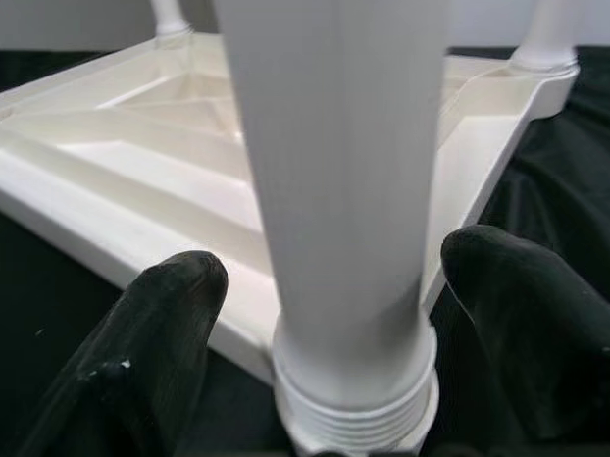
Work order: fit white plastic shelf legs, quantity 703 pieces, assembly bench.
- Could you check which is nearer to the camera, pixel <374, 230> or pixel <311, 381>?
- Pixel <374, 230>
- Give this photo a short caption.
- White plastic leg between gripper fingers
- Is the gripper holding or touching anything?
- The gripper's dark fingers are on either side of a white post, but they don't appear to be touching it.
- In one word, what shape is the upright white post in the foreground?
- Cylindrical
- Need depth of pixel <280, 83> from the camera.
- 59 millimetres
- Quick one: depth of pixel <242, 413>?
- 137 millimetres
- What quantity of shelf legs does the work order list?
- 703 pieces
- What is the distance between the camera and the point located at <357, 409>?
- 93 millimetres
